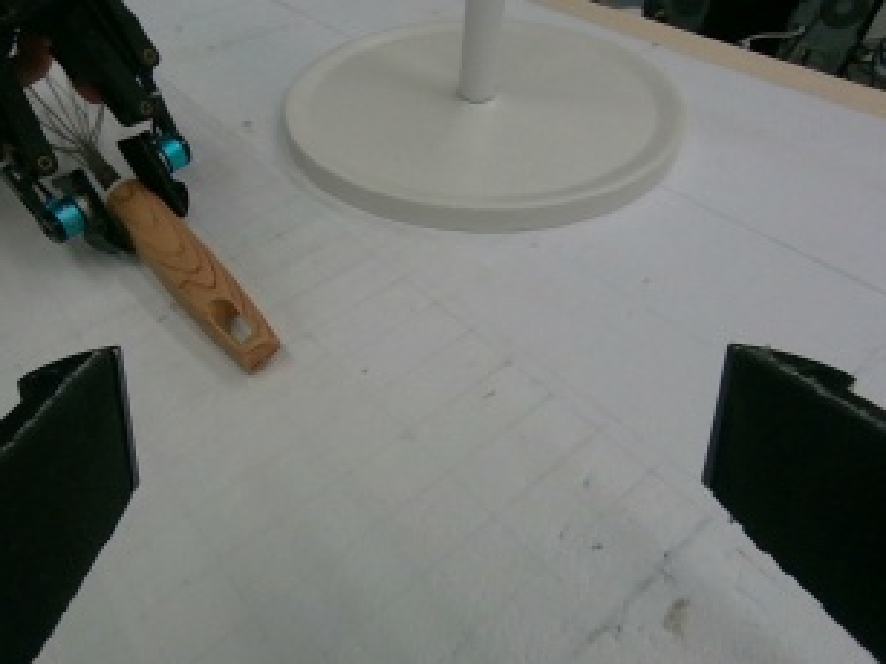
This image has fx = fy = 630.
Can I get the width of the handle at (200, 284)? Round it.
2 cm.
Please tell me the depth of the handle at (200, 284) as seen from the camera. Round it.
24 cm.
